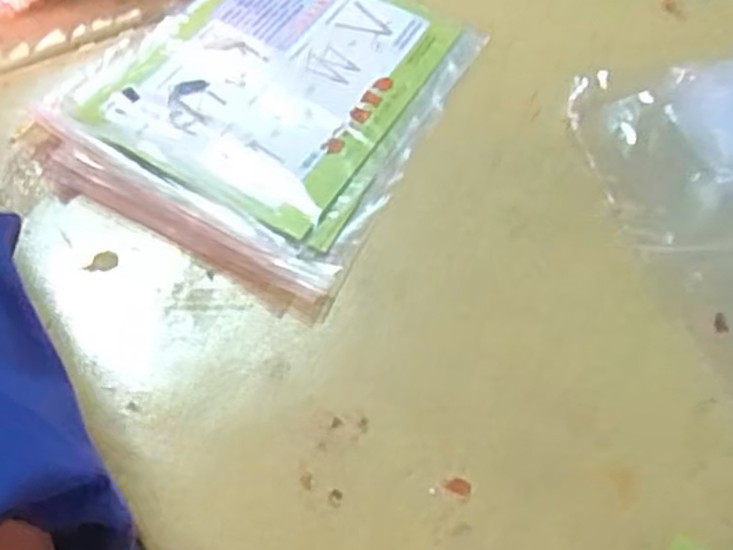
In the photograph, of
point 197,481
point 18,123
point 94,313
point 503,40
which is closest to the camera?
point 197,481

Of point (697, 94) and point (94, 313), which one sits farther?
point (697, 94)

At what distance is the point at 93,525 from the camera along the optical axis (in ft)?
0.859

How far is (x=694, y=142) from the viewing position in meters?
0.504

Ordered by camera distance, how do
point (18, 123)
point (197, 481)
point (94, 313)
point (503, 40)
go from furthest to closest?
1. point (503, 40)
2. point (18, 123)
3. point (94, 313)
4. point (197, 481)

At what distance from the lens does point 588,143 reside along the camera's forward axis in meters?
0.492

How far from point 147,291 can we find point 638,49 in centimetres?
33.9

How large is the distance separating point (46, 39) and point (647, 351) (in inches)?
14.31

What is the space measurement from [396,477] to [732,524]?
136 millimetres

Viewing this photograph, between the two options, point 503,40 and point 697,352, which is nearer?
point 697,352

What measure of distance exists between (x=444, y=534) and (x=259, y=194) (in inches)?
7.03

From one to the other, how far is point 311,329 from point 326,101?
0.489ft

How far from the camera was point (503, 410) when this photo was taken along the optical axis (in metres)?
0.396

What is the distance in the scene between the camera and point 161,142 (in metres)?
0.436

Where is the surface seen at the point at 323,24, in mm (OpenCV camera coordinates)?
(-27, -153, 515)

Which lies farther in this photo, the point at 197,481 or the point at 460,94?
the point at 460,94

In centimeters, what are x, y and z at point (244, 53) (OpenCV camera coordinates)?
(-7.2, -13.0, 48.8)

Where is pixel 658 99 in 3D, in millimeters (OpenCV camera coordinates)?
(161, -101, 514)

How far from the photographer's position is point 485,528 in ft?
1.190

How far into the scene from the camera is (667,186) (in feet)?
1.582

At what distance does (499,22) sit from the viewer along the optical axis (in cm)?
55.8

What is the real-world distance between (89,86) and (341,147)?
0.143m

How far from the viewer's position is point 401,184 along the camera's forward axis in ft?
1.530
